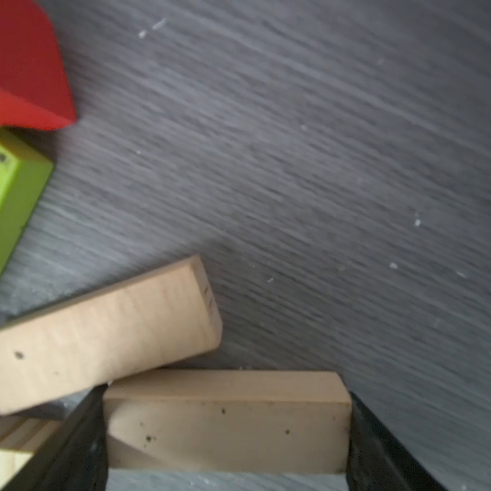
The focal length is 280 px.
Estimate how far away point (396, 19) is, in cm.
7.4
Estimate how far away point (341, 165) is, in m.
0.081
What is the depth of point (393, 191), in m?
0.081
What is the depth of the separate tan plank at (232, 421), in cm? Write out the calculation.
Real span ≈ 7.2 cm
Edges: (105, 419), (349, 423)
Span in the image = √((349 − 105)² + (423 − 419)²) = 244 px
Distance = focal length × real span / span in the image = 280 × 7.2 / 244 = 8.3 cm
